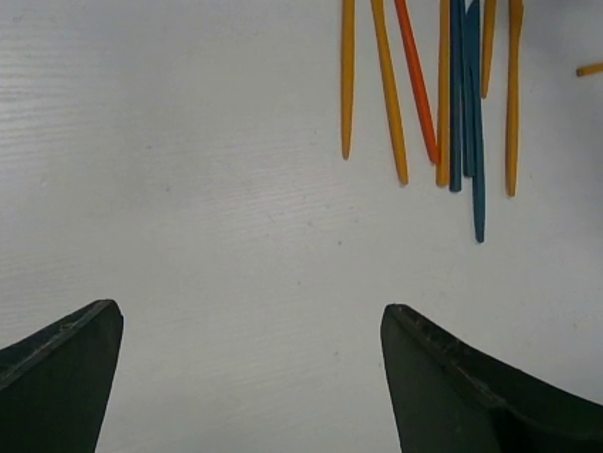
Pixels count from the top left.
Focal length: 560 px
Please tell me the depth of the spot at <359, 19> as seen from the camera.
In camera coordinates, the spot at <359, 19> has a depth of 15.2 inches.
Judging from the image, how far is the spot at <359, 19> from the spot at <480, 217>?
The 3D distance between the spot at <359, 19> and the spot at <480, 217> comes to 6.6 inches.
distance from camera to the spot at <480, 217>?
The range from the camera to the spot at <480, 217> is 16.5 inches.
